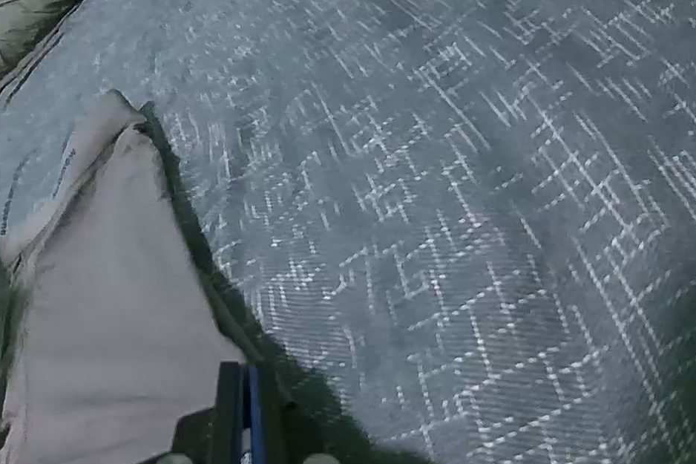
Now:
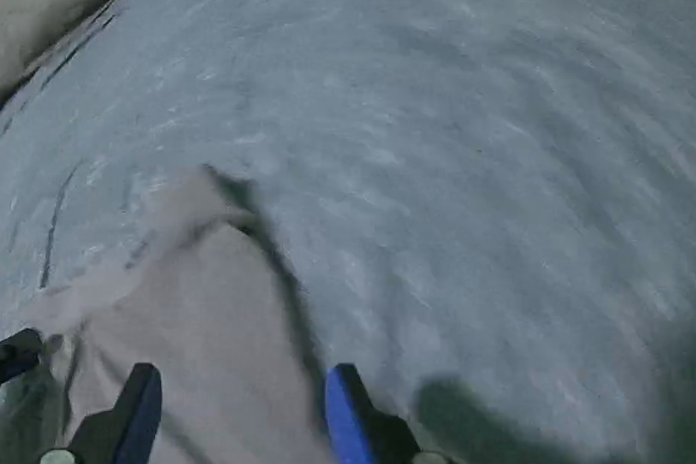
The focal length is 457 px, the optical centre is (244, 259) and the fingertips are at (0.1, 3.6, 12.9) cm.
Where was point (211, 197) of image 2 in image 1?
[120, 111]
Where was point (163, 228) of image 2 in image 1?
[82, 146]
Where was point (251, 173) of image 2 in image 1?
[152, 98]
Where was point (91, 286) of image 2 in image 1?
[33, 222]
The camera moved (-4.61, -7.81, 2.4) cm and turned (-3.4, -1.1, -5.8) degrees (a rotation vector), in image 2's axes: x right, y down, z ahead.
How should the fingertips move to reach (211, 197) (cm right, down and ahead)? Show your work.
Match in image 1: (120, 111)
Lens distortion: too large to triangulate
Depth by eye: about 25.2 cm
Right of the camera = (x - centre x) * depth / focal length = (211 - 244) * 25.2 / 457 = -1.8 cm
Down from the camera = (y - centre y) * depth / focal length = (197 - 259) * 25.2 / 457 = -3.4 cm
From the fingertips = (right, down, depth) - fingertips = (-1.8, -3.4, 25.2) - (0.1, 3.6, 12.9) = (-1.9, -7.0, 12.3) cm
Is that point where the fingertips would close? no
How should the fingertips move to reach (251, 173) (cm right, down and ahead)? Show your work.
Match in image 1: (152, 98)
Lens distortion: too large to triangulate
Depth by eye: about 25.2 cm
Right of the camera = (x - centre x) * depth / focal length = (251 - 244) * 25.2 / 457 = 0.4 cm
Down from the camera = (y - centre y) * depth / focal length = (173 - 259) * 25.2 / 457 = -4.7 cm
From the fingertips = (right, down, depth) - fingertips = (0.4, -4.7, 25.2) - (0.1, 3.6, 12.9) = (0.3, -8.3, 12.3) cm
Is that point where the fingertips would close? no
